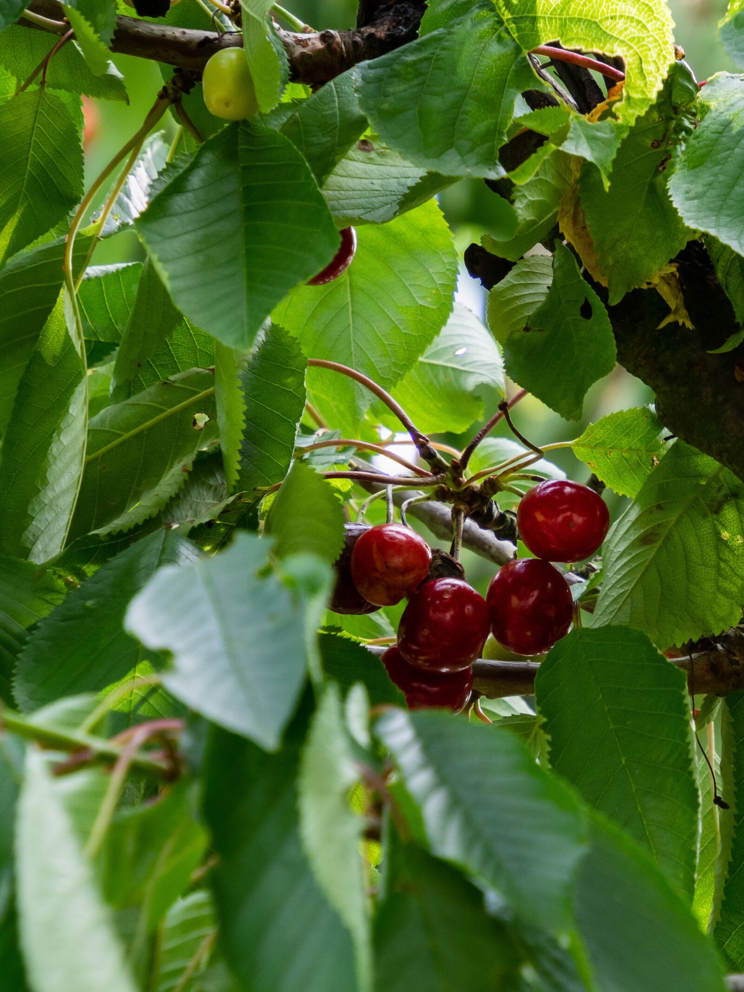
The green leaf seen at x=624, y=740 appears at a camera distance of 29cm.
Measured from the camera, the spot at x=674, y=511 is 33cm away.
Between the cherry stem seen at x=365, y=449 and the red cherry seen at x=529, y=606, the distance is 6cm.
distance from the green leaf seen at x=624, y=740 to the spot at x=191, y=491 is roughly 11cm
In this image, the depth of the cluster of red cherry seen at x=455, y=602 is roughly 31cm.
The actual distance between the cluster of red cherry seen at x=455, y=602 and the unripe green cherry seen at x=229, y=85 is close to 12cm.
